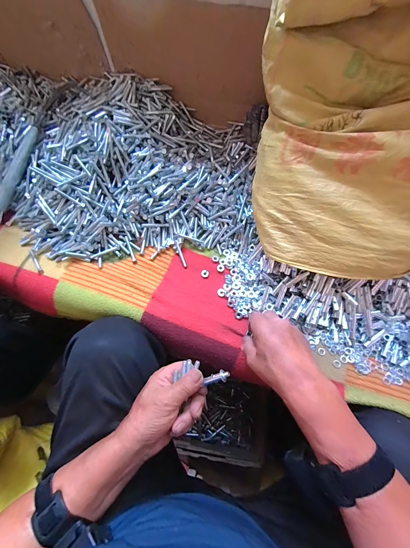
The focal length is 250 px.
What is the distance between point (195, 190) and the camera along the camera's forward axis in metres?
0.498

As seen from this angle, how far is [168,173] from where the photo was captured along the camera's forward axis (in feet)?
1.664

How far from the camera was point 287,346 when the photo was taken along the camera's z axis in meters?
0.335

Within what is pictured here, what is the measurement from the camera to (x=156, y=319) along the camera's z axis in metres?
0.439

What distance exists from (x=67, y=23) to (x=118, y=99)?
0.155 m

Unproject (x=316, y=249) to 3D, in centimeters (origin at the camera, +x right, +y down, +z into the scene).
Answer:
(17.7, -3.9, 39.5)

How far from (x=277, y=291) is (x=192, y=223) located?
218mm

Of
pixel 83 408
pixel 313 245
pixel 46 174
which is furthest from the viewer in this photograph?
pixel 46 174

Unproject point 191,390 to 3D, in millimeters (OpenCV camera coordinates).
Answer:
(-18, 157, 336)

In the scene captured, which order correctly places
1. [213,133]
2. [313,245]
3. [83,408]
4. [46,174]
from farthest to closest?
[213,133], [46,174], [313,245], [83,408]

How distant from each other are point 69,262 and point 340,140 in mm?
498

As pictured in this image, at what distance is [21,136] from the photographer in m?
0.521

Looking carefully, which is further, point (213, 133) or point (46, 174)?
point (213, 133)

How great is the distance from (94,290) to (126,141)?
299 millimetres

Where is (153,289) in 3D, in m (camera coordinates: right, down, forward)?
(-0.097, 0.028, 0.466)

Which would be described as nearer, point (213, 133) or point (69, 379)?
point (69, 379)

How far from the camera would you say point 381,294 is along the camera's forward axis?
429 mm

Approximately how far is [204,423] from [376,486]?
504 mm

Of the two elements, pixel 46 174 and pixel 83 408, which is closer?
pixel 83 408

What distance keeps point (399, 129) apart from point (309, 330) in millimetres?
315

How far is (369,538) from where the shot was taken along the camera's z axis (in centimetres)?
23.1

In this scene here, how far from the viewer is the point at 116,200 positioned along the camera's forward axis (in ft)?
1.679

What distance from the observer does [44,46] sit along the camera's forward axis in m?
0.509
